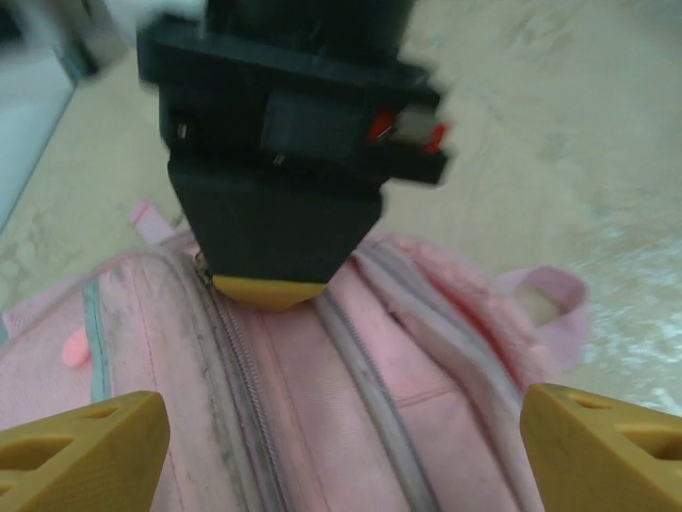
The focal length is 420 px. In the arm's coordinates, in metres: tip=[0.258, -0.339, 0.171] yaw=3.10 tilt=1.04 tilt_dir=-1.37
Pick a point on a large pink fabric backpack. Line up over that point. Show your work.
Large pink fabric backpack: pixel (370, 397)
Going straight down, the gripper lands at: (407, 438)
Offset right in the picture ≈ -0.012 m
Offset up in the picture ≈ 0.015 m
Picture right, in the arm's axes = (cos(yaw), sin(yaw)) = (cos(3.10), sin(3.10)) = (-0.999, 0.042)
Picture up, in the arm's axes = (-sin(yaw), cos(yaw)) = (-0.042, -0.999)
Move = offset right * picture right + offset up * picture up = -0.012 * (-0.999, 0.042) + 0.015 * (-0.042, -0.999) = (0.011, -0.015) m
Target = tip + move = (0.258, -0.339) + (0.011, -0.015) = (0.269, -0.354) m
Length of the move = sqrt(0.011^2 + (-0.015)^2) = 0.019 m
Already lined up (within 0.02 m)? 0.019 < 0.02, so yes
